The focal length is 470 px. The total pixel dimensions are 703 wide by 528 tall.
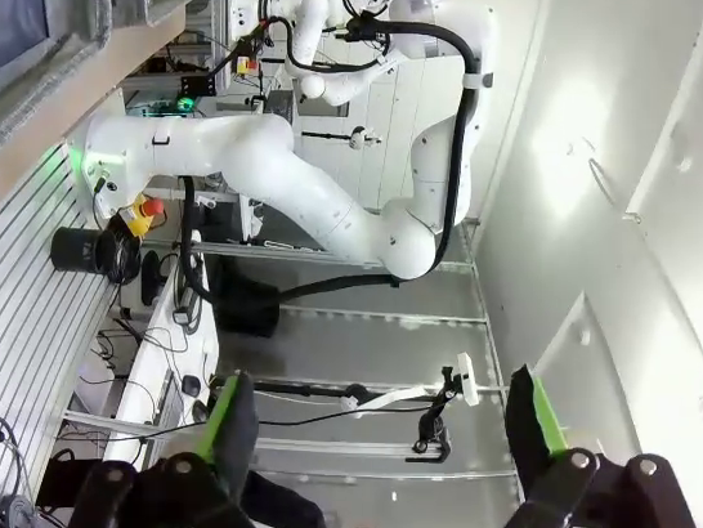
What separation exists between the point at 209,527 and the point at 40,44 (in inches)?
20.92

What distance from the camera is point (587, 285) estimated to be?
8.045 feet

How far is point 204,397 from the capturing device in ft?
4.43

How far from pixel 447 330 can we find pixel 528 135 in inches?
66.69

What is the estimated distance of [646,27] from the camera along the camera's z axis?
181.7cm

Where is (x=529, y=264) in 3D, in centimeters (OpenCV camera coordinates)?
(131.3, 0.6, 326.9)

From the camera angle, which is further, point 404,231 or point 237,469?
point 404,231

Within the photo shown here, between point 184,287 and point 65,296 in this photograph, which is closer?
point 65,296

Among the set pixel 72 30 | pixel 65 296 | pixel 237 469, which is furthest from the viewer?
pixel 65 296

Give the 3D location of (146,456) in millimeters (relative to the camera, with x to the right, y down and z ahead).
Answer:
(-456, 427, 906)

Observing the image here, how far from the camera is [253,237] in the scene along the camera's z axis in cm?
238.9

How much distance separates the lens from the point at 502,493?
3.15m

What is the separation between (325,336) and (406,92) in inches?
79.26

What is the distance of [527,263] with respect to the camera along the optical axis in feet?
10.92

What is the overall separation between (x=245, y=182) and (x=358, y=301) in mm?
3056

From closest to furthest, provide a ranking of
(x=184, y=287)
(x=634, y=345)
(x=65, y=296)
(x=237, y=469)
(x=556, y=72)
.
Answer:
(x=237, y=469) → (x=65, y=296) → (x=184, y=287) → (x=634, y=345) → (x=556, y=72)

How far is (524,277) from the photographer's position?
10.974 feet

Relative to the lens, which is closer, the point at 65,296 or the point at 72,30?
the point at 72,30

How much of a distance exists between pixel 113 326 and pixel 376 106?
2.79m

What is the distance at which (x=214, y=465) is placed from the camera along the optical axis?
3.94 inches

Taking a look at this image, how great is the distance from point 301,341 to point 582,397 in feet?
6.60

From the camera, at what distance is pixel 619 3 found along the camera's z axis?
6.664 ft

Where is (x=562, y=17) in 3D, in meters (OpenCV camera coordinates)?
(1.489, -1.747, 2.748)
